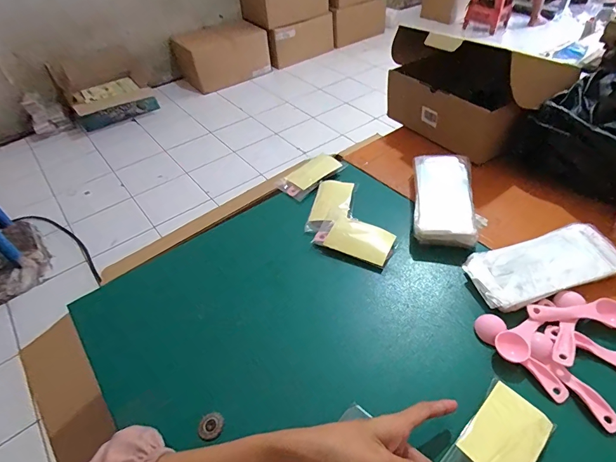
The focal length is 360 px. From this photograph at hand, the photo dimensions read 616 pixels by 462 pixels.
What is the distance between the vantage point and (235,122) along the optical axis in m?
2.357

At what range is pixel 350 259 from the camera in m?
0.505

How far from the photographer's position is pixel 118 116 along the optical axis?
2383 millimetres

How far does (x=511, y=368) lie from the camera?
1.215ft

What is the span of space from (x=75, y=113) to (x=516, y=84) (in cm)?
252.5

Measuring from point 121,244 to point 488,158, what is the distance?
1.684 meters

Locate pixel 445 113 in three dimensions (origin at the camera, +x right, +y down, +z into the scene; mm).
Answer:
(258, -218, 641)

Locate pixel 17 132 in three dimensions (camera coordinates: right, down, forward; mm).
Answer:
(-1666, -570, 2281)

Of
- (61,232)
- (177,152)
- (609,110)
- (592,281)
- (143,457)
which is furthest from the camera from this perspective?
(177,152)

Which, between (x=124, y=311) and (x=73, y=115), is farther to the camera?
(x=73, y=115)

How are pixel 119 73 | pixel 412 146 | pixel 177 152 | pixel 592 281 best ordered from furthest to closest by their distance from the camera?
pixel 119 73 → pixel 177 152 → pixel 412 146 → pixel 592 281

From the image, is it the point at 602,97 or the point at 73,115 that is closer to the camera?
the point at 602,97

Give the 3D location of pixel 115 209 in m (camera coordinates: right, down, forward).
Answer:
(-0.957, -0.111, 1.927)

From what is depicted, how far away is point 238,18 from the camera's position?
8.236 feet

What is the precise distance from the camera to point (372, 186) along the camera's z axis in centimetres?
61.0

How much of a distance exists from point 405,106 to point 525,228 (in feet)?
1.107

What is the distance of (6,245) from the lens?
5.238ft

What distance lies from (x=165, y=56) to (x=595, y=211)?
268.4 centimetres

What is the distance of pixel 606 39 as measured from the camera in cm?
60.2

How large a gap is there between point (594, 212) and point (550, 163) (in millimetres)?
104

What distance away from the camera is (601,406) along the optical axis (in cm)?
33.2

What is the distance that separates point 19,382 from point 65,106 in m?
1.643

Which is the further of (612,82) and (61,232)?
(61,232)
